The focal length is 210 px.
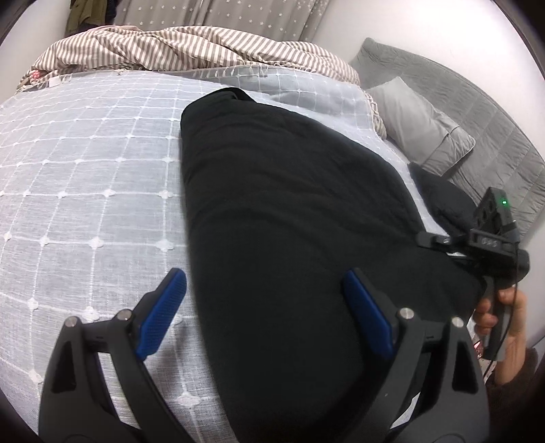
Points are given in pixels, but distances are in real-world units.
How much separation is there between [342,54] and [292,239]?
1880 millimetres

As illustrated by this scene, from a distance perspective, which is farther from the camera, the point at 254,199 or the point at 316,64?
the point at 316,64

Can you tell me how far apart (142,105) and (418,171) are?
2.629ft

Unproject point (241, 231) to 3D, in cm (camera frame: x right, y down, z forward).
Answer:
(-1.5, 0.9, 12.9)

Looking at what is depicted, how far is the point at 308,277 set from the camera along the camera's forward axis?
0.387 ft

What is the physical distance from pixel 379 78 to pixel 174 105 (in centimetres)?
125.2

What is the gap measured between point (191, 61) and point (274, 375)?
79.2 cm

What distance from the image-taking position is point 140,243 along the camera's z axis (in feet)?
0.504

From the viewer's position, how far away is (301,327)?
9.4 centimetres

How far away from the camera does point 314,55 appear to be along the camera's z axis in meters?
0.754

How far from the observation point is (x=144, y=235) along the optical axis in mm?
159

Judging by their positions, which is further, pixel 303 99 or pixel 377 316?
pixel 303 99

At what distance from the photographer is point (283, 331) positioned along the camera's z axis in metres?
0.091

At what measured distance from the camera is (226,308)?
10.1 centimetres

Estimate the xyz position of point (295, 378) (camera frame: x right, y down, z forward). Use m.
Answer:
(0.014, 0.073, 0.073)

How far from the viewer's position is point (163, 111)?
1.044 ft

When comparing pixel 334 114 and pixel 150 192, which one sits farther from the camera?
pixel 334 114

